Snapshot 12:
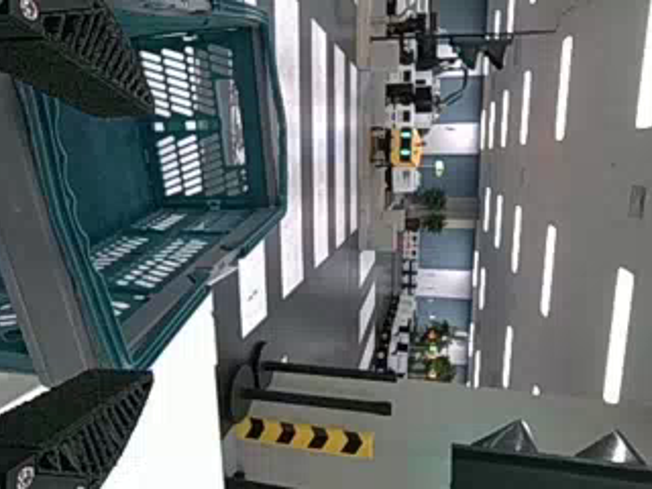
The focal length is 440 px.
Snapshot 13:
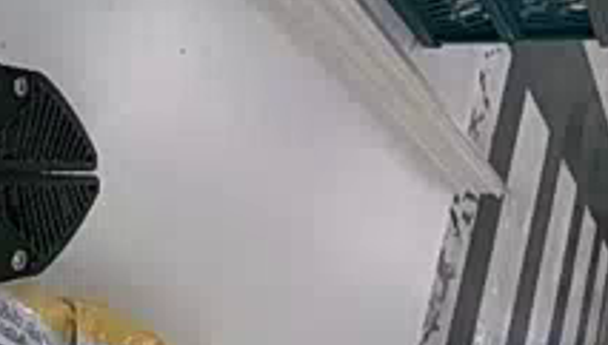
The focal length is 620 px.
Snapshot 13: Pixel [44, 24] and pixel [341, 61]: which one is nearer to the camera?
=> The nearer one is pixel [44, 24].
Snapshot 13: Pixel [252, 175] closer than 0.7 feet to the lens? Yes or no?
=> No.
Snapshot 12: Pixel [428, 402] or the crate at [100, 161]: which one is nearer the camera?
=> That's the crate at [100, 161].
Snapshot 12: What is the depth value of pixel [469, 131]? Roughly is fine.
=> Looks like 38 feet.
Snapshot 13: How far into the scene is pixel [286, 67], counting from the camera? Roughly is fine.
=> Pixel [286, 67] sits about 1 foot away.
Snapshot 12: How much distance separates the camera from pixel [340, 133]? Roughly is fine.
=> 17 feet, roughly.
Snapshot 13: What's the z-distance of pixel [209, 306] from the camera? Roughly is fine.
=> Close to 1 foot.
